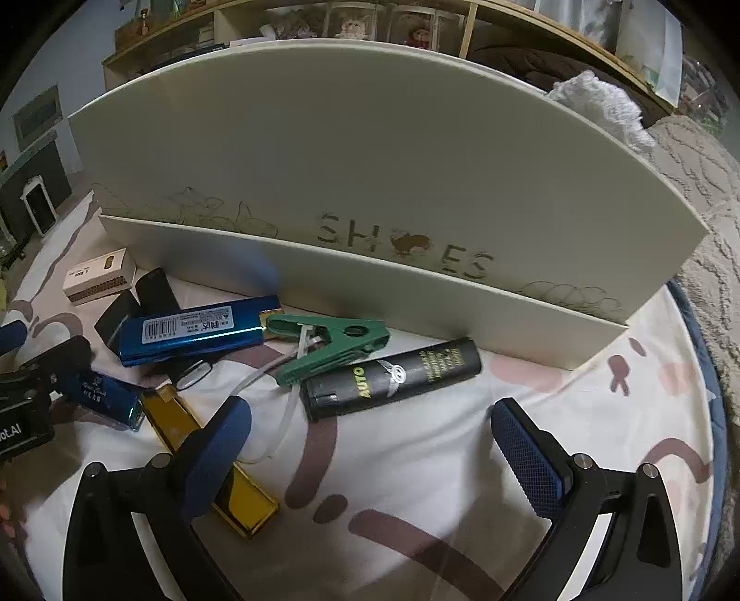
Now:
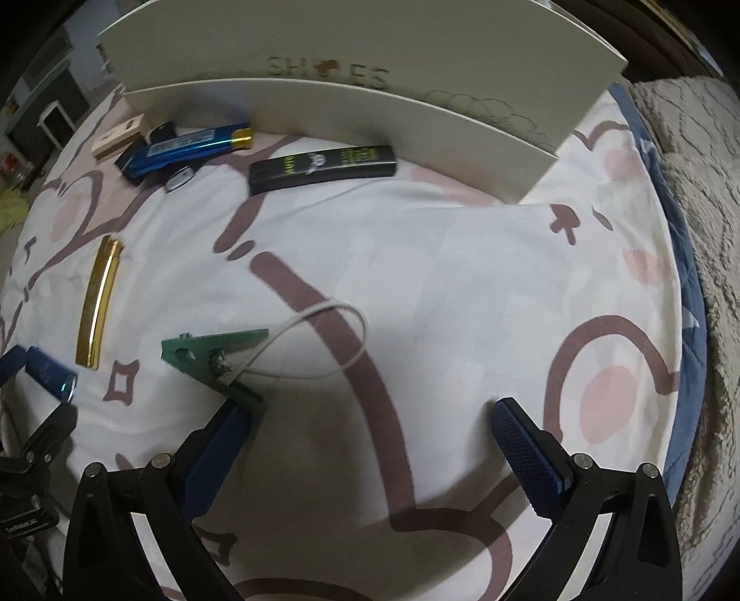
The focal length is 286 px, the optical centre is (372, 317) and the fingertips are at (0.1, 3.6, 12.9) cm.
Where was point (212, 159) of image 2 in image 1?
[237, 352]
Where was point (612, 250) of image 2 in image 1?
[652, 381]
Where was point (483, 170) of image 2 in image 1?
[559, 354]
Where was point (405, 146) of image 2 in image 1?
[487, 336]
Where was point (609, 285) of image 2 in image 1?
[653, 414]
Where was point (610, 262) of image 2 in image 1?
[652, 392]
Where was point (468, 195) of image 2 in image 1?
[546, 381]
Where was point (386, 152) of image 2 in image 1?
[470, 351]
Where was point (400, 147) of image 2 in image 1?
[481, 337]
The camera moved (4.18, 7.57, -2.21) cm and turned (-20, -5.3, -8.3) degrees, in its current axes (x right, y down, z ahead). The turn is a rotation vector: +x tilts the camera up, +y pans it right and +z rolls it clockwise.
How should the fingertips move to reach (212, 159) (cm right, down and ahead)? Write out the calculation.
In image 1: (237, 352)
Lens distortion: too large to triangulate
Estimated depth ≈ 13.7 cm
Right of the camera ≈ -9.9 cm
Down from the camera ≈ -9.8 cm
Offset = (right, down, depth) − fingertips = (-9.9, -9.8, 13.7) − (0.1, 3.6, 12.9) = (-10.0, -13.4, 0.8) cm
Would the fingertips close on that exact spot? no
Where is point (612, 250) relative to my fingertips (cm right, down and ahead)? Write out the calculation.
In image 1: (652, 381)
Lens distortion: too large to triangulate
Estimated depth ≈ 14.7 cm
Right of the camera ≈ 17.2 cm
Down from the camera ≈ -4.8 cm
Offset = (right, down, depth) − fingertips = (17.2, -4.8, 14.7) − (0.1, 3.6, 12.9) = (17.1, -8.4, 1.8) cm
Would the fingertips close on that exact spot? no
